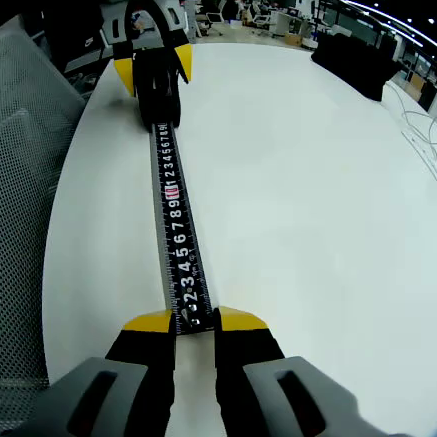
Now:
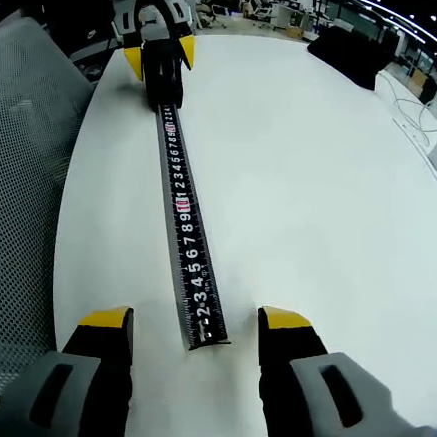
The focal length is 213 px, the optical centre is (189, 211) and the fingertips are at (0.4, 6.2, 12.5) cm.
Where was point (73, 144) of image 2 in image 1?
[62, 161]
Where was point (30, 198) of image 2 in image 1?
[19, 215]
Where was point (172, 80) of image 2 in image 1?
[167, 95]
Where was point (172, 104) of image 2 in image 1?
[168, 122]
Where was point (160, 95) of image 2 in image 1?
[154, 110]
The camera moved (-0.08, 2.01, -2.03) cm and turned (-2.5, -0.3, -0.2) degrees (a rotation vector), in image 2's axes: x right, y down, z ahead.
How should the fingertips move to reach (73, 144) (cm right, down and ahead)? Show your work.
Match in image 1: (62, 161)
Lens distortion: large, but it mostly cancels out here
Corrected for the turn = (62, 161) rotated by (2.5, 0.3, 0.2) degrees = (62, 151)
Shift in x = 62 − 73 = -11 px
Pixels from centre = 62 − 189 = -127 px
Depth = (focal length × move right − pixels from centre × move ahead) ÷ shift = (213 × (-0.08) − (-127) × (-2.03)) ÷ (-11) = (-17.04 − 257.81) ÷ (-11) = -274.85 ÷ (-11) = 25.0 cm
Right of the camera ≈ -15.8 cm
Down from the camera ≈ -9.1 cm
Offset = (right, down, depth) − fingertips = (-15.8, -9.1, 25.0) − (0.4, 6.2, 12.5) = (-16.2, -15.3, 12.5) cm
Would closing now pinch that exact spot? no
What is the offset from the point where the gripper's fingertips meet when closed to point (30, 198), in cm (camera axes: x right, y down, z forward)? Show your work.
Match in image 1: (19, 215)
Lens distortion: too large to triangulate
Depth ≈ 17.3 cm
Right of the camera ≈ -16.2 cm
Down from the camera ≈ -1.3 cm
Offset = (right, down, depth) − fingertips = (-16.2, -1.3, 17.3) − (0.4, 6.2, 12.5) = (-16.6, -7.5, 4.8) cm
Would closing now pinch that exact spot? no
